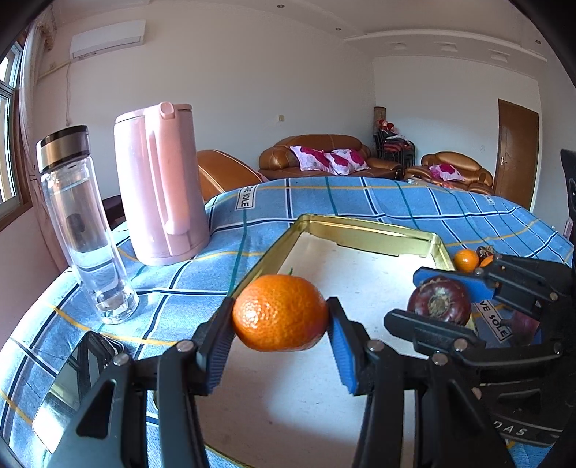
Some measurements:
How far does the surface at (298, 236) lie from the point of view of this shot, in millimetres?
308
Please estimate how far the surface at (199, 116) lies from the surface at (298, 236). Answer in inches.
92.0
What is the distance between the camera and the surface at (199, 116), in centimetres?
202.7
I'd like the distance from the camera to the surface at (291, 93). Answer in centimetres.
261.9
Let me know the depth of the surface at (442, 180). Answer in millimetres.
2634
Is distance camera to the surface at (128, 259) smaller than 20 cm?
no
